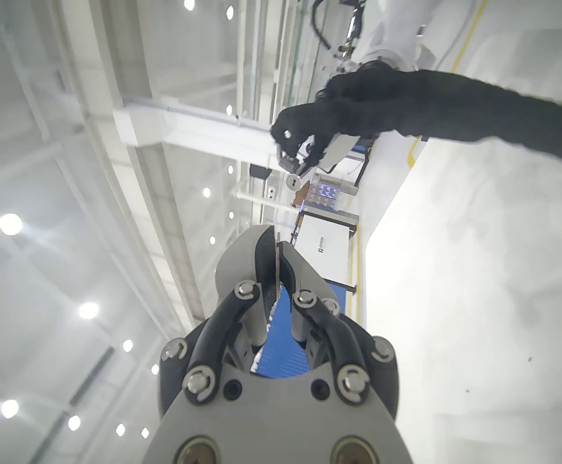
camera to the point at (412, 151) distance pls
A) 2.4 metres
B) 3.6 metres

A) 2.4 metres

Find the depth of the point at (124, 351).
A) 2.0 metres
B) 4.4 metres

B) 4.4 metres

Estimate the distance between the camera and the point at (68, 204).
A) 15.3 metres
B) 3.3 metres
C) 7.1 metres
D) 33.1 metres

B) 3.3 metres

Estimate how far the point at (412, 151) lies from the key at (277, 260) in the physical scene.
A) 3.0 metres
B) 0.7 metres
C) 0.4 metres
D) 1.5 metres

A) 3.0 metres

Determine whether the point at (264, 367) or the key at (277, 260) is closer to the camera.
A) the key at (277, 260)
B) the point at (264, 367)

A) the key at (277, 260)

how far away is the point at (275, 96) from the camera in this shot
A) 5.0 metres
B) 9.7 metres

A) 5.0 metres

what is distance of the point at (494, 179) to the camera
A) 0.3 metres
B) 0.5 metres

A) 0.3 metres

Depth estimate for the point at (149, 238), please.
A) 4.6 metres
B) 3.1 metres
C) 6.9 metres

A) 4.6 metres

